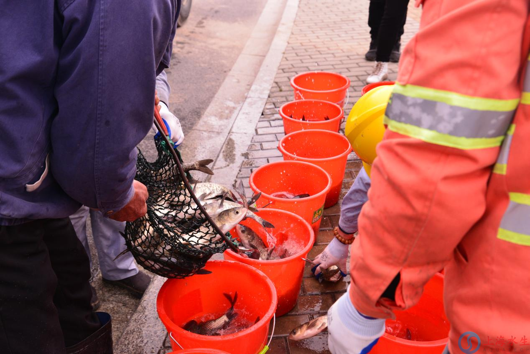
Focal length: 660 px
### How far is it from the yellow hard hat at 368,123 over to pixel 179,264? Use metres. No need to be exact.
about 0.75 metres

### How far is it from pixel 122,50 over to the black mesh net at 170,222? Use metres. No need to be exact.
about 0.61 metres

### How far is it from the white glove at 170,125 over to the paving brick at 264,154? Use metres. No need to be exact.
about 1.13 metres

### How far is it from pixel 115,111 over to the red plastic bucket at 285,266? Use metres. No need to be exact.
about 0.85 metres

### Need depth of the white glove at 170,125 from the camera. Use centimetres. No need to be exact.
about 216 centimetres

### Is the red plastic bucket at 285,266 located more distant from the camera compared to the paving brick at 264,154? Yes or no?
no

